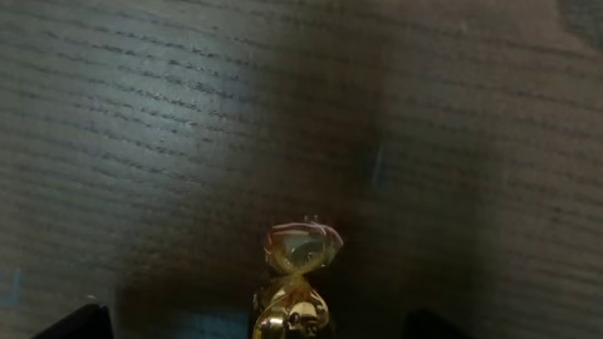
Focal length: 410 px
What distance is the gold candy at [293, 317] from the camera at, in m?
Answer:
0.092 m
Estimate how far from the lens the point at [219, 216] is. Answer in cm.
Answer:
10.0 cm
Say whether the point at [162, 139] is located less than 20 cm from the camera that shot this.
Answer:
yes
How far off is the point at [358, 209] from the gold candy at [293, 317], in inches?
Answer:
1.2 in
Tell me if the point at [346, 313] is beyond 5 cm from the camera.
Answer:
yes
